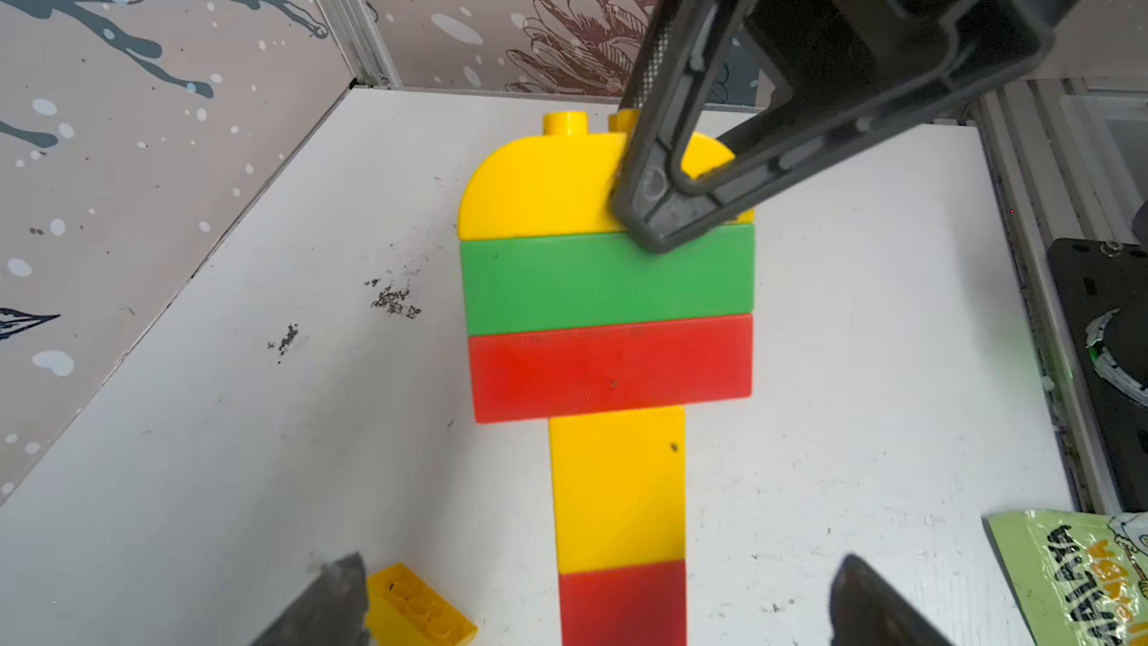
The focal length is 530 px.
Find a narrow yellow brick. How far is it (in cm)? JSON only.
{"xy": [621, 452], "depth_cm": 12.2}
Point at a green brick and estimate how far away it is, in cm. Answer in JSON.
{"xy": [542, 283], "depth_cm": 11.0}
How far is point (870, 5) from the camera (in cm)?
10.2
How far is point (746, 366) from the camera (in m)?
0.119
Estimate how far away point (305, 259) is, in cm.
50.7
